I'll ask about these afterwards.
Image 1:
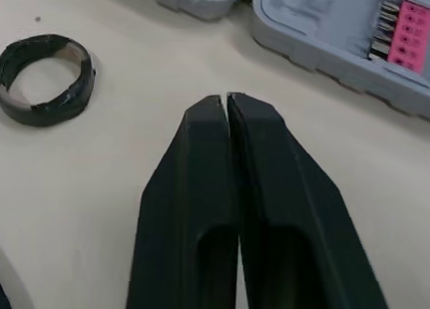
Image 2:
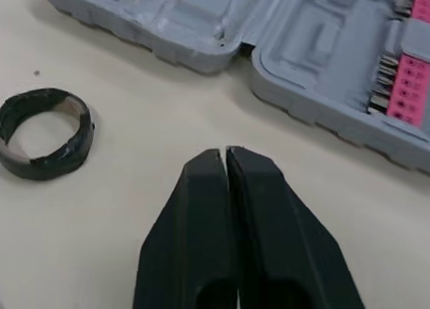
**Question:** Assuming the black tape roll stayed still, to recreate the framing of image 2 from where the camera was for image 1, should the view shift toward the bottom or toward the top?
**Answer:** toward the top

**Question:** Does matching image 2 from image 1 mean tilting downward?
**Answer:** no

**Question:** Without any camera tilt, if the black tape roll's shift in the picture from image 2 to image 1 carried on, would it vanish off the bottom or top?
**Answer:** top

